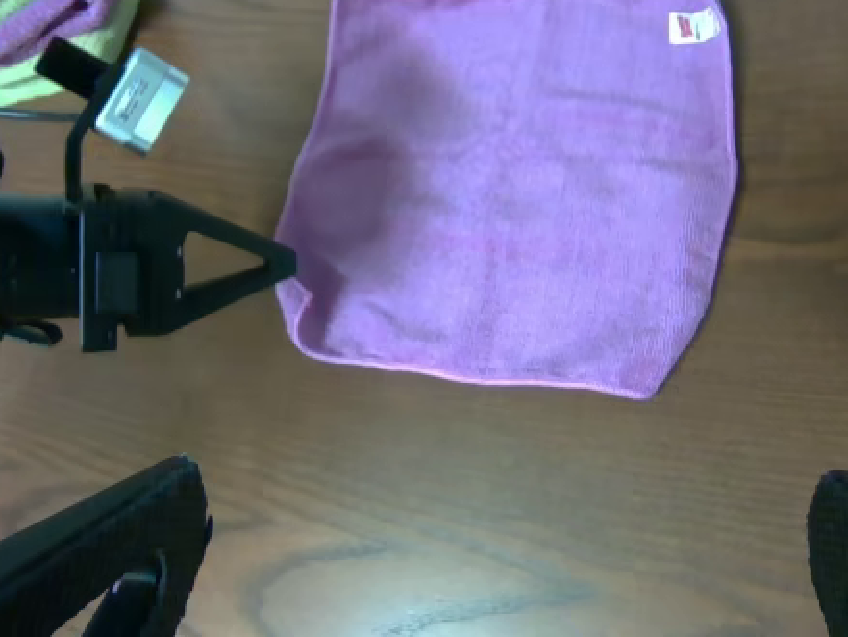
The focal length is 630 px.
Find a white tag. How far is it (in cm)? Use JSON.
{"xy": [691, 27], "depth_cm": 39.8}
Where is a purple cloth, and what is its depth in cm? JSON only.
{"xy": [68, 12], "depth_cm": 53.6}
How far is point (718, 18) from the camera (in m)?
0.390
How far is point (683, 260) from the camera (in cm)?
34.9
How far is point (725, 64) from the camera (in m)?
0.382
